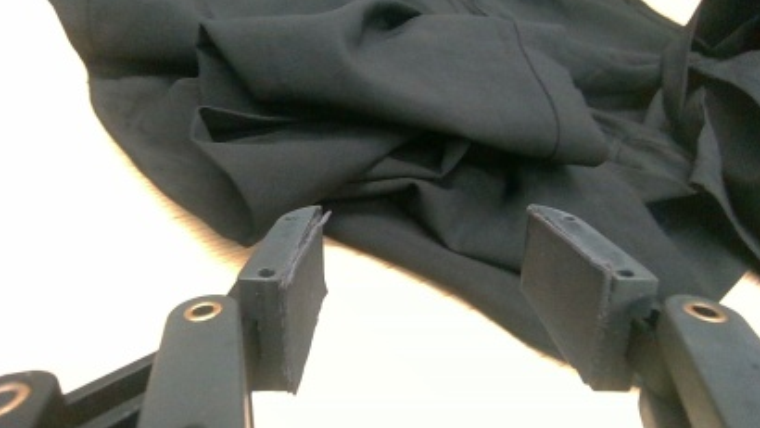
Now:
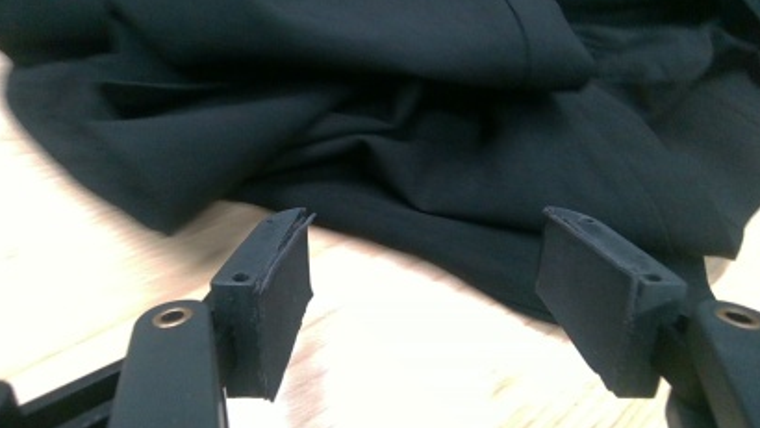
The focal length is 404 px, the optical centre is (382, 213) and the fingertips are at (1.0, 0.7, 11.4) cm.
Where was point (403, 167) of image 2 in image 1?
[442, 210]
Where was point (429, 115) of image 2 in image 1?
[466, 170]
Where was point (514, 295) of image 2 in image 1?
[531, 333]
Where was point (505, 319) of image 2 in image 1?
[520, 352]
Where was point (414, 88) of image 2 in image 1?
[462, 146]
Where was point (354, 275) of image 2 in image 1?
[396, 299]
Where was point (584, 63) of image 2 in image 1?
[602, 146]
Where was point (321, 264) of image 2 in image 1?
[367, 285]
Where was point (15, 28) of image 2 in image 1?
[108, 42]
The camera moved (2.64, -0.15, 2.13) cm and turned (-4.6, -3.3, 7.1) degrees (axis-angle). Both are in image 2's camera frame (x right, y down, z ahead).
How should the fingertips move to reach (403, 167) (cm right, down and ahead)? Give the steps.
Same point in image 1: (442, 210)
Lens distortion: small
Without the rotation = (442, 210) rotated by (4.6, 3.3, -7.1) degrees = (463, 168)
Shift in x = 463 - 403 = 60 px
Pixels from centre = 463 - 382 = 81 px
Depth = (focal length * move right - pixels from centre * move ahead) / shift = (404 * 2.64 - 81 * 2.13) / 60 = (1066.56 - 172.53) / 60 = 894.03 / 60 = 14.9 cm
Right of the camera = (x - centre x) * depth / focal length = (403 - 382) * 14.9 / 404 = 0.8 cm
Down from the camera = (y - centre y) * depth / focal length = (167 - 213) * 14.9 / 404 = -1.7 cm
Offset = (right, down, depth) - fingertips = (0.8, -1.7, 14.9) - (1.0, 0.7, 11.4) = (-0.2, -2.4, 3.5) cm
Is that point where the fingertips would close? no
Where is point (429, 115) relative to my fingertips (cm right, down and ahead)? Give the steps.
Same point in image 1: (466, 170)
Lens distortion: small
Without the rotation = (466, 170) rotated by (4.6, 3.3, -7.1) degrees = (484, 124)
Shift in x = 484 - 429 = 55 px
Pixels from centre = 484 - 382 = 102 px
Depth = (focal length * move right - pixels from centre * move ahead) / shift = (404 * 2.64 - 102 * 2.13) / 55 = (1066.56 - 217.26) / 55 = 849.3 / 55 = 15.4 cm
Right of the camera = (x - centre x) * depth / focal length = (429 - 382) * 15.4 / 404 = 1.8 cm
Down from the camera = (y - centre y) * depth / focal length = (115 - 213) * 15.4 / 404 = -3.7 cm
Offset = (right, down, depth) - fingertips = (1.8, -3.7, 15.4) - (1.0, 0.7, 11.4) = (0.8, -4.4, 4.0) cm
Is that point where the fingertips would close? no
